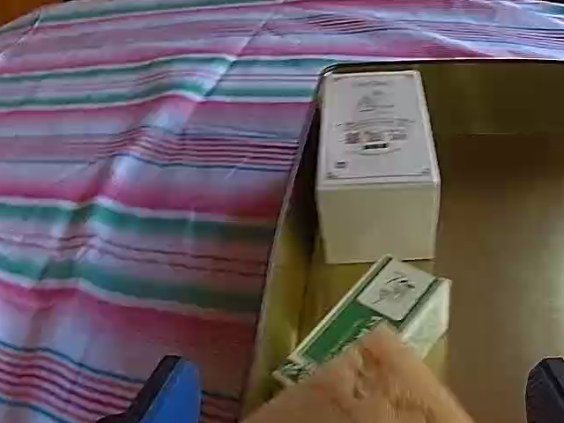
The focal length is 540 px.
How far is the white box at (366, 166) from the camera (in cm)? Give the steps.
Physical size ≈ 5.1 cm
Endpoints: (317, 168), (437, 164)
Size in pixels = √((437 − 317)² + (168 − 164)²) = 120 px
Depth = focal length × physical size ÷ size in pixels = 540 × 5.1 ÷ 120 = 22.9 cm
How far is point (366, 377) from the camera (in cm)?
15.1
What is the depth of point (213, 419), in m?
0.203
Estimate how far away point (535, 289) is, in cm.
24.1
